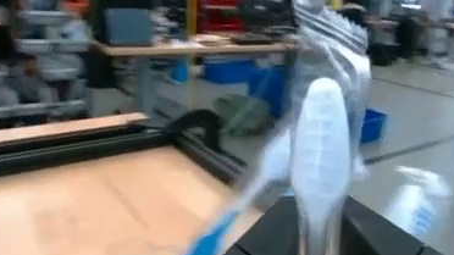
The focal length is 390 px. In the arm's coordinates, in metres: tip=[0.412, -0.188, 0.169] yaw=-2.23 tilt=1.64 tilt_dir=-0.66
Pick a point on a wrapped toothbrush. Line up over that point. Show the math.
Wrapped toothbrush: at (314, 167)
Going straight down, the gripper lands at: (314, 209)
Offset right in the picture ≈ -0.002 m
Offset up in the picture ≈ -0.008 m, after correcting for the viewing angle (in raw pixels, the point is above the landing spot)
Picture right, in the arm's axes = (cos(yaw), sin(yaw)) = (cos(-2.23), sin(-2.23)) = (-0.612, -0.790)
Picture up, in the arm's axes = (-sin(yaw), cos(yaw)) = (0.790, -0.612)
Move = offset right × picture right + offset up × picture up = -0.002 × (-0.612, -0.790) + (-0.008) × (0.790, -0.612) = (-0.005, 0.006) m
Goal = tip + move = (0.412, -0.188) + (-0.005, 0.006) = (0.407, -0.182) m
Length of the move = √((-0.005)² + 0.006²) = 0.008 m
Lined up before moving (within 0.02 m)? 0.008 < 0.02, so yes
